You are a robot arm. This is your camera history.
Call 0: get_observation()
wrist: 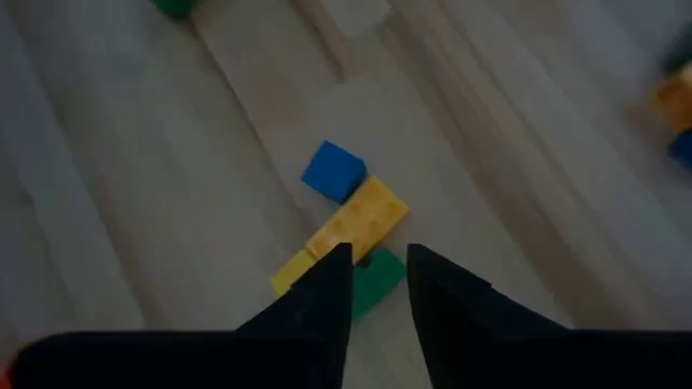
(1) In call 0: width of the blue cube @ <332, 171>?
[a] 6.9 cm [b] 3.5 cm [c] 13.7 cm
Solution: b
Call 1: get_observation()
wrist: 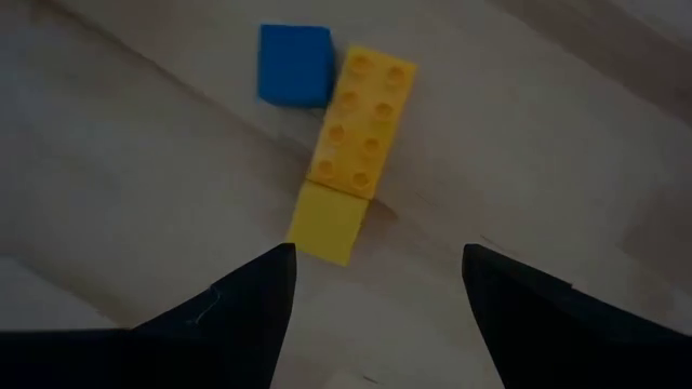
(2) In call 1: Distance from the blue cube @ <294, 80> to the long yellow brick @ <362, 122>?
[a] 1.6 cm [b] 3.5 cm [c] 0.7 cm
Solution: b
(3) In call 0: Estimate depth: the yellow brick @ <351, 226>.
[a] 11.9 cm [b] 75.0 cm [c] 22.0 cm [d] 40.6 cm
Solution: c
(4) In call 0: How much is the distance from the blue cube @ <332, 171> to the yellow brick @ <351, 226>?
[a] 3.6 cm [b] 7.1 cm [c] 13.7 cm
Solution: a
